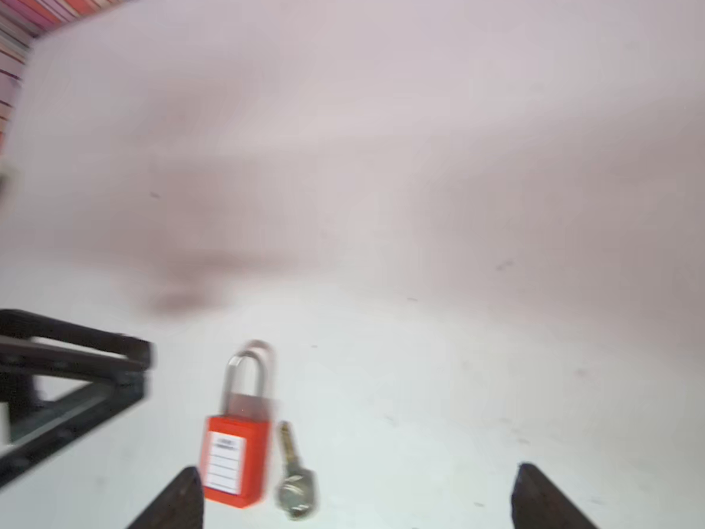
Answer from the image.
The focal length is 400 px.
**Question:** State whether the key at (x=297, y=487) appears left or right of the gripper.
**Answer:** left

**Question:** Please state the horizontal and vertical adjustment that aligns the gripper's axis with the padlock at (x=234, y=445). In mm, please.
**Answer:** left: 71 mm, then down: 120 mm

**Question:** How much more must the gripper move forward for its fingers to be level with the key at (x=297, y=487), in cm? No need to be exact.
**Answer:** around 10 cm

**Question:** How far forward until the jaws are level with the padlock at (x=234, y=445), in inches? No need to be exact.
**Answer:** around 4 in

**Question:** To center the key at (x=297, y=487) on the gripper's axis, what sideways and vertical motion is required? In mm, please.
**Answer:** left: 31 mm, then down: 137 mm

